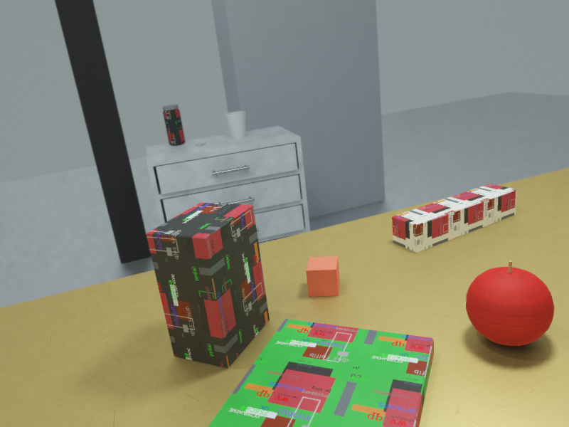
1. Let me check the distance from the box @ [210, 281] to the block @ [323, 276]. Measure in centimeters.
Close to 15.7 centimetres.
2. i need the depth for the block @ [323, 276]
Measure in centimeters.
51.0 centimetres.
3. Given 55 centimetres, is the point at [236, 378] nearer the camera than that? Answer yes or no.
Yes.
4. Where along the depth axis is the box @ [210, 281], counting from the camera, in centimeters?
The depth is 39.2 centimetres.
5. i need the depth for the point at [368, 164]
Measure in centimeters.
Maybe 260.0 centimetres.
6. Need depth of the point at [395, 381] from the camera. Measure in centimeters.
35.8 centimetres from the camera.
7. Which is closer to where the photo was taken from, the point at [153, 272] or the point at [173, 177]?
The point at [153, 272] is closest.
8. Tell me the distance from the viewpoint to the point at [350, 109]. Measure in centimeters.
Approximately 247.5 centimetres.
